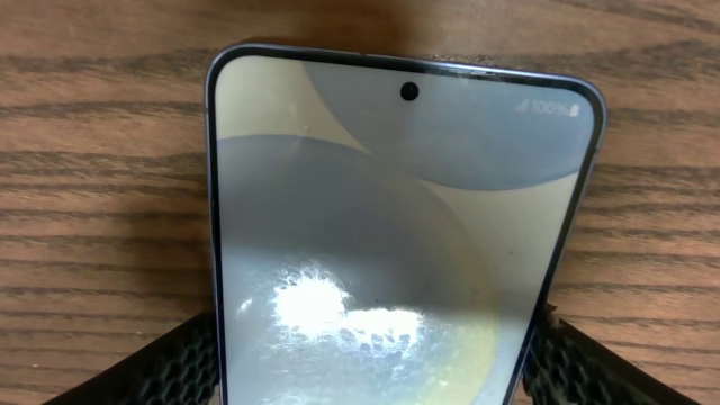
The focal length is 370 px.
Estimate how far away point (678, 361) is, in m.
0.100
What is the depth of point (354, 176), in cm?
7.6
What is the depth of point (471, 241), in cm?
8.2
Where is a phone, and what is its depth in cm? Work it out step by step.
Position in the image: (398, 167)
Opposite edges: (212, 224), (570, 224)
Size in the image = 570 − 212 = 358 px
Physical size ≈ 8.0 cm
Distance = focal length × physical size / size in the image = 370 × 8.0 / 358 = 8.3 cm
